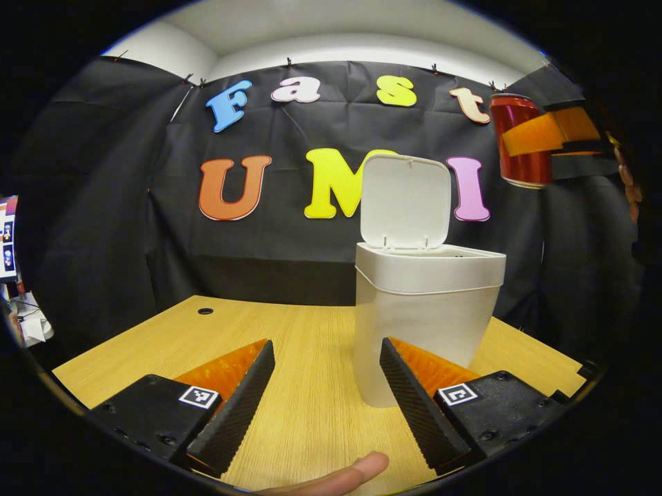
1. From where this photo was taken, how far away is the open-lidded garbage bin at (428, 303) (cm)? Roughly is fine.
21 cm
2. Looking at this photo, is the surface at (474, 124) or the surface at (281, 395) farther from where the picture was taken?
The surface at (474, 124)
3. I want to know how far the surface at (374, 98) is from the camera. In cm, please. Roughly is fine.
71 cm
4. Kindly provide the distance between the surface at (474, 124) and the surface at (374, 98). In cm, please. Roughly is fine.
46 cm
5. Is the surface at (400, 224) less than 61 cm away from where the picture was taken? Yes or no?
Yes
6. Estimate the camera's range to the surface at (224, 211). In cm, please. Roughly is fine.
72 cm
